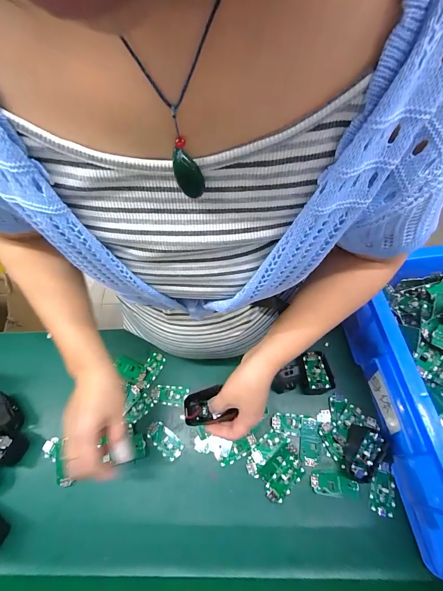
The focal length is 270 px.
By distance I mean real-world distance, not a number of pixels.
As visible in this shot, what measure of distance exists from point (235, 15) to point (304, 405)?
464 millimetres

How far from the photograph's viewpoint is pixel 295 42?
119 millimetres

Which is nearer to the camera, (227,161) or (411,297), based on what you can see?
(227,161)

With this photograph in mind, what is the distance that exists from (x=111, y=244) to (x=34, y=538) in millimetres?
468

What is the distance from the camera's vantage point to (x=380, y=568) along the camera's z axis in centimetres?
34.1

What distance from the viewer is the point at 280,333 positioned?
0.311m

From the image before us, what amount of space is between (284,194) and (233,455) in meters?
0.391

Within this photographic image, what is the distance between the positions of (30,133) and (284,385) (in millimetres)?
406

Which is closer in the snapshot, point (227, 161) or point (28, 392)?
point (227, 161)

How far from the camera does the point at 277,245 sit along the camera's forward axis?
0.644ft

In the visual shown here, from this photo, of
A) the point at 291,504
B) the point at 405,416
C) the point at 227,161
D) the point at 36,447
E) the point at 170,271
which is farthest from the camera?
the point at 36,447

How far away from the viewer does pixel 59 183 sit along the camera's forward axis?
17.1 cm

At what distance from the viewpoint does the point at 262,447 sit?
41.2cm

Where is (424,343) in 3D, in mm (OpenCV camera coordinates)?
(288, 68, 385)

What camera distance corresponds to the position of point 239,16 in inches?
4.26

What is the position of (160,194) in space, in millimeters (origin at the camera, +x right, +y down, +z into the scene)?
(-40, -66, 179)

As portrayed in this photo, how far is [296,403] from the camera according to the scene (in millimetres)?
446

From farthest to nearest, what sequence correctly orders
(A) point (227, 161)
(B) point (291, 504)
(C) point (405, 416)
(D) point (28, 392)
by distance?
(D) point (28, 392), (B) point (291, 504), (C) point (405, 416), (A) point (227, 161)

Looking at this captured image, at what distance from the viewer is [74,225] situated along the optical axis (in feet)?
0.596

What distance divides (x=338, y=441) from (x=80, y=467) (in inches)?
13.70

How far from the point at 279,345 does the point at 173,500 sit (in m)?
0.295

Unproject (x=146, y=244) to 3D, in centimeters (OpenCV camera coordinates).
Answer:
(-5.7, -3.8, 20.4)

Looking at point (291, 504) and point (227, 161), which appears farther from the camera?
point (291, 504)
